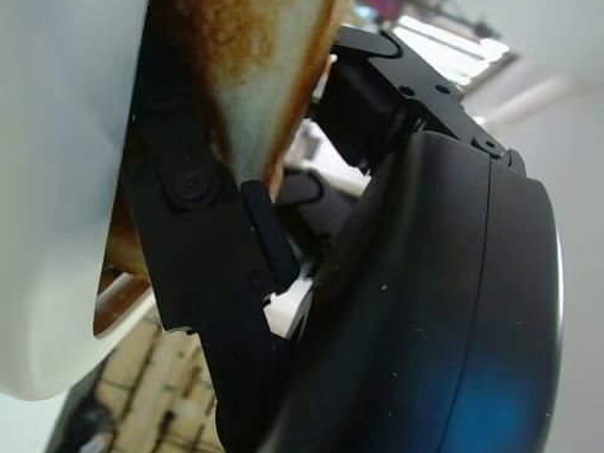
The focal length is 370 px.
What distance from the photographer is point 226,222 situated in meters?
0.07

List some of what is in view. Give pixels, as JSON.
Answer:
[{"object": "toast", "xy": [255, 26]}]

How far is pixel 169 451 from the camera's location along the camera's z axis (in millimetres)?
3213

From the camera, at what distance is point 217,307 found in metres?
0.07

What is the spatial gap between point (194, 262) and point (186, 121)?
0.03m

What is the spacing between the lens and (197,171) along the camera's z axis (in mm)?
74

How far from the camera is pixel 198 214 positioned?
0.240 ft

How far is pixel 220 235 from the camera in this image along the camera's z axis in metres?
0.07

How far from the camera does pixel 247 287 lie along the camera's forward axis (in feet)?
0.23

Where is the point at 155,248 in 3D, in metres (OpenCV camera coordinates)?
(-0.028, 0.004, 0.072)

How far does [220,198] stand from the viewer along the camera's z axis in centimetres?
7.4

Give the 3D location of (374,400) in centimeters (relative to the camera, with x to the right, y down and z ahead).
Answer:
(1.1, 2.5, 5.4)
